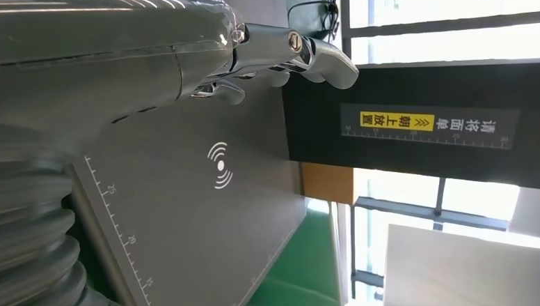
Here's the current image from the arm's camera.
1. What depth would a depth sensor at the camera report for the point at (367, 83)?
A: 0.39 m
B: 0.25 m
A
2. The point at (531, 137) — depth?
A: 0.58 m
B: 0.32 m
B
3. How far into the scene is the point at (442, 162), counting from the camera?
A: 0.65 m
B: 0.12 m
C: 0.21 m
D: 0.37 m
D
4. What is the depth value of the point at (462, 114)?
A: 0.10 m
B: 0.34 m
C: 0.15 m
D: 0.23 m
B
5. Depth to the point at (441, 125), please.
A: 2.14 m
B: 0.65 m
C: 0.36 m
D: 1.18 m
C
